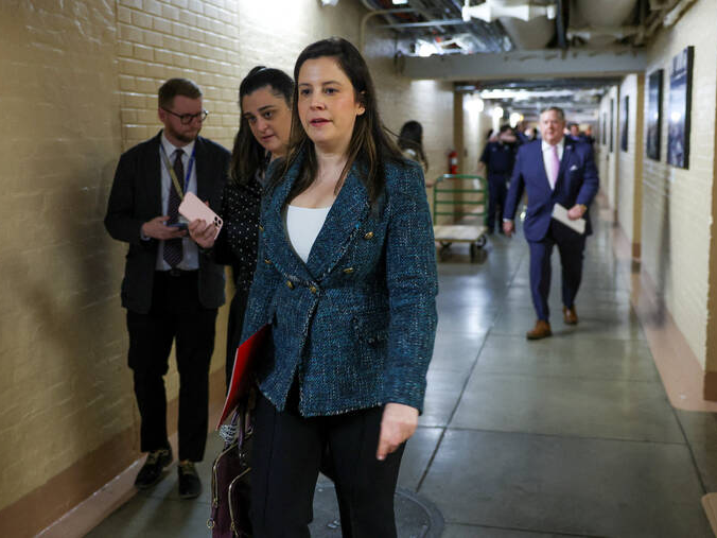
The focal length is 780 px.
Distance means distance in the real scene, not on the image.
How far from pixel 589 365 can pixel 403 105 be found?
5907mm

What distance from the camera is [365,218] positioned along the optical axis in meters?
1.79

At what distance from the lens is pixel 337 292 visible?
5.90 ft

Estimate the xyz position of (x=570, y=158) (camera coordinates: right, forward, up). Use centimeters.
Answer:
(164, 599, 85)

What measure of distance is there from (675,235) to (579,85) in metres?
11.5

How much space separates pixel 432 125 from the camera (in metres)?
12.5

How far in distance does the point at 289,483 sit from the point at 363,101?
3.07 feet

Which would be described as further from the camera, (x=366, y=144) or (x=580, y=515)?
(x=580, y=515)

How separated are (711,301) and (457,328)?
234 centimetres

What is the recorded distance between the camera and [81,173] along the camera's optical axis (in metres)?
3.28

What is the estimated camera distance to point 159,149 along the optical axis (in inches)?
131

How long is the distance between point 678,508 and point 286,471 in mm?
2069

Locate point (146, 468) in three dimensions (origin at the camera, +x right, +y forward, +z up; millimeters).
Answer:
(-947, 3491, -893)

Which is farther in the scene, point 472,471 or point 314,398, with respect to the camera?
point 472,471

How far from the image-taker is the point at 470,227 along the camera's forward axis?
1082cm

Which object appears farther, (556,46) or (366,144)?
(556,46)

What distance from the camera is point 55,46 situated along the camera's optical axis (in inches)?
121

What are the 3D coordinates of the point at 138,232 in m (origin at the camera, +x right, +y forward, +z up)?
(-0.90, 3.19, 0.15)

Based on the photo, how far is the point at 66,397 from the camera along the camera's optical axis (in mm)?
3259

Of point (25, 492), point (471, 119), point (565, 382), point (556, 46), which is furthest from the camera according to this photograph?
point (471, 119)

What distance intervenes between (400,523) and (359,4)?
6368mm

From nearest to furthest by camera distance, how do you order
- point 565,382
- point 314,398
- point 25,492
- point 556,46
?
point 314,398 < point 25,492 < point 565,382 < point 556,46

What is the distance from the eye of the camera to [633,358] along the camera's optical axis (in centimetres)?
544
